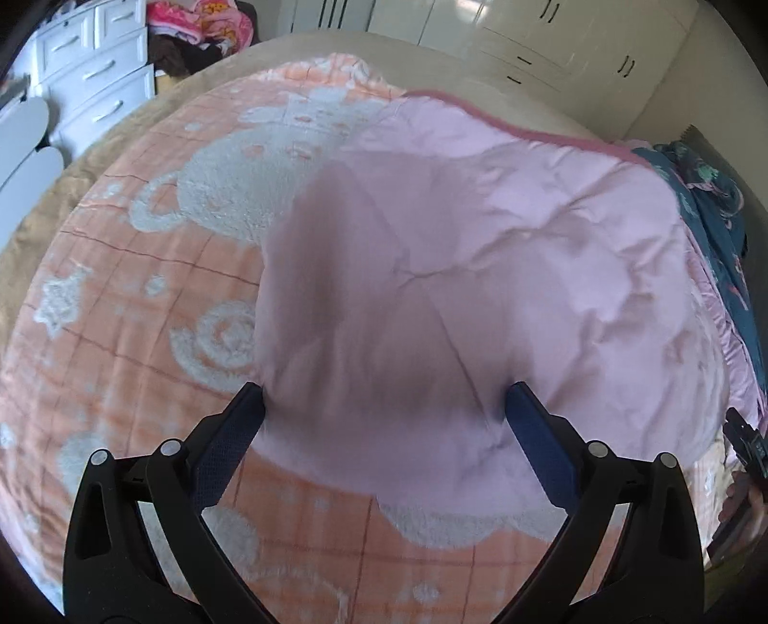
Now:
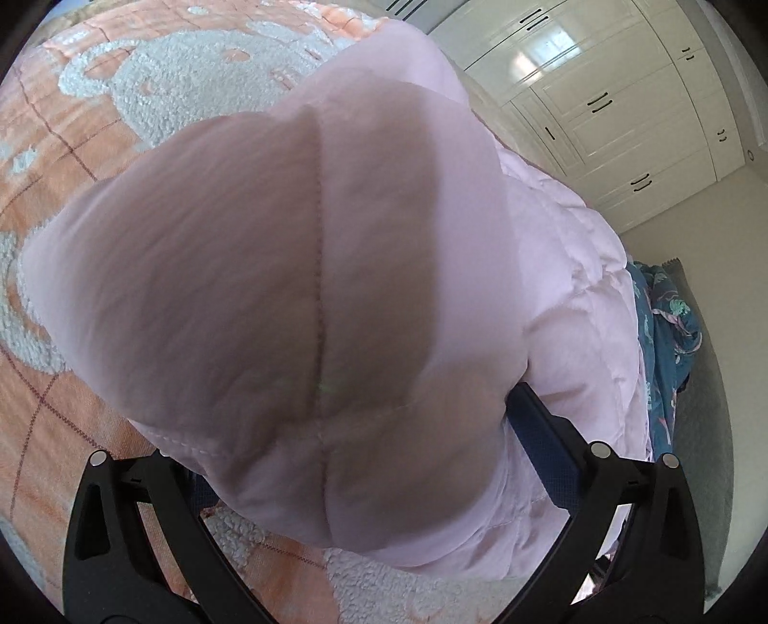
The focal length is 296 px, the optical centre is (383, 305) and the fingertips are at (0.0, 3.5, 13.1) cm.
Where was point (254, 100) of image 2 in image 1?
[290, 179]
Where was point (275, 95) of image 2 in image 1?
[301, 168]
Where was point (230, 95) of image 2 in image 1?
[273, 184]
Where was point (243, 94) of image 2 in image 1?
[280, 179]
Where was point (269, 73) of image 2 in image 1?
[286, 154]
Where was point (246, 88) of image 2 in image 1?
[279, 173]
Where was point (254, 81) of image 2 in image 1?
[280, 166]
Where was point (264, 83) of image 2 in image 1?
[288, 163]
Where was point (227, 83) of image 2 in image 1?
[264, 176]
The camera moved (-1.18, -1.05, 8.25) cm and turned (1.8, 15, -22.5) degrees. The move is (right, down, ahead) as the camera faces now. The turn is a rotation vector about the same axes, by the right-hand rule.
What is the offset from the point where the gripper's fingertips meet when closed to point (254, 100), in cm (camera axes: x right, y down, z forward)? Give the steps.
Same point in image 1: (290, 179)
Lens distortion: too large to triangulate
Depth by eye ≈ 14.8 cm
Right of the camera ≈ -8.6 cm
Down from the camera ≈ -13.7 cm
Offset = (right, down, depth) − fingertips = (-8.6, -13.7, 14.8) − (0.0, 3.5, 13.1) = (-8.6, -17.2, 1.7) cm
Would closing now pinch that exact spot? no
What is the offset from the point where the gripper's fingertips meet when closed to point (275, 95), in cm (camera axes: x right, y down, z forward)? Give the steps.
Same point in image 1: (301, 168)
Lens distortion: too large to triangulate
Depth by eye ≈ 16.2 cm
Right of the camera ≈ -7.8 cm
Down from the camera ≈ -15.1 cm
Offset = (right, down, depth) − fingertips = (-7.8, -15.1, 16.2) − (0.0, 3.5, 13.1) = (-7.8, -18.6, 3.1) cm
Would closing now pinch that exact spot? no
